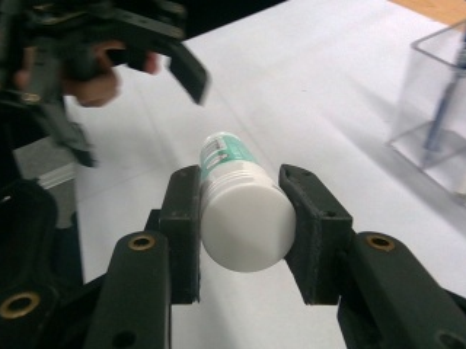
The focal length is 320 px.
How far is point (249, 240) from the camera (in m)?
0.084
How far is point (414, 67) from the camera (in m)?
0.232
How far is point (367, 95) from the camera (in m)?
0.350
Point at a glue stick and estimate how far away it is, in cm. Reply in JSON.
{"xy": [239, 208], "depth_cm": 8.2}
